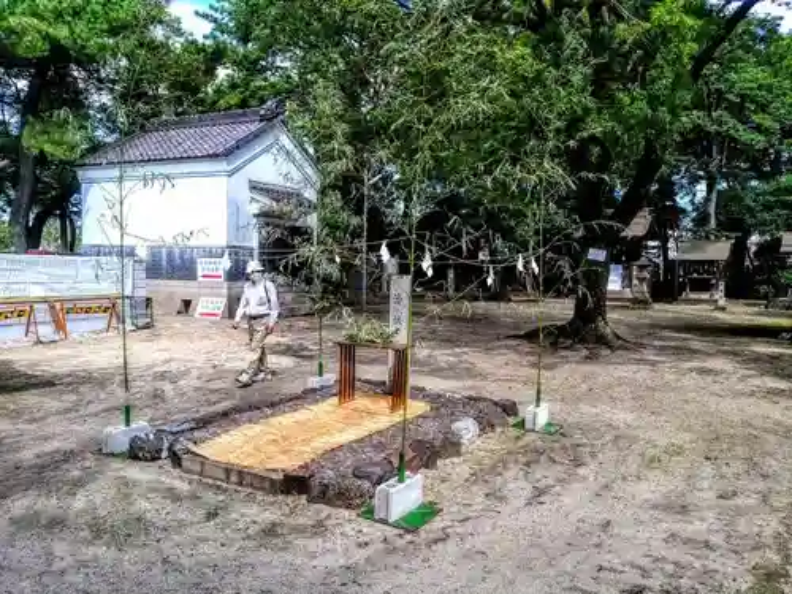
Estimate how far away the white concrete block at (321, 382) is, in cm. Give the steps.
Opposite edges: (307, 384), (336, 379)
Physical size ≈ 40.2 cm
Size in the image = sqrt((336 - 307)^2 + (384 - 379)^2) = 29 px
Focal length ≈ 680 px
Depth = focal length * physical size / size in the image = 680 * 40.2 / 29 = 942.6 cm
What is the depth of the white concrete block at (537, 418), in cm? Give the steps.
Opposite edges: (537, 404), (537, 431)
Physical size ≈ 30.8 cm
Size in the image = 431 - 404 = 27 px
Depth = focal length * physical size / size in the image = 680 * 30.8 / 27 = 775.7 cm
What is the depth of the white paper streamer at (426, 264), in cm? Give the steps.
Opposite edges: (425, 251), (428, 277)
Physical size ≈ 24.1 cm
Size in the image = sqrt((428 - 425)^2 + (277 - 251)^2) = 26 px
Depth = focal length * physical size / size in the image = 680 * 24.1 / 26 = 630.3 cm
